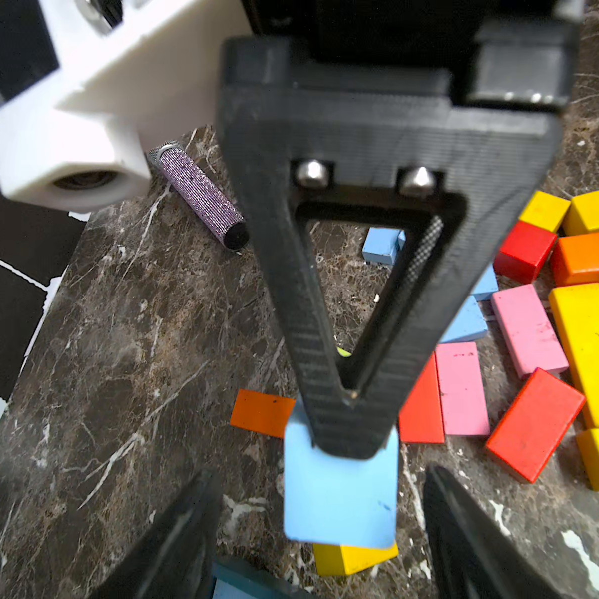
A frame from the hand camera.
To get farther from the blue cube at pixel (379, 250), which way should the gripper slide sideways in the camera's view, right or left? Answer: left
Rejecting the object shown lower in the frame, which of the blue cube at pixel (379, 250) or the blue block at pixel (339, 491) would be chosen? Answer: the blue cube
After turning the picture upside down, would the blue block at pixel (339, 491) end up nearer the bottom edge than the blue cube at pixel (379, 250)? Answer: no
